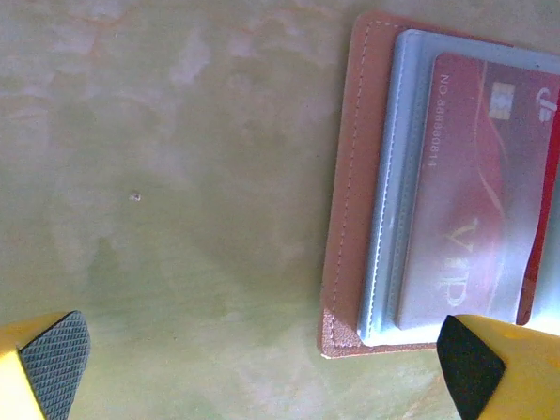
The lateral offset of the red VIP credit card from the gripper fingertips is 2.8 in to the right.
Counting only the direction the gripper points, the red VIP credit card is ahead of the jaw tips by 1.7 in.
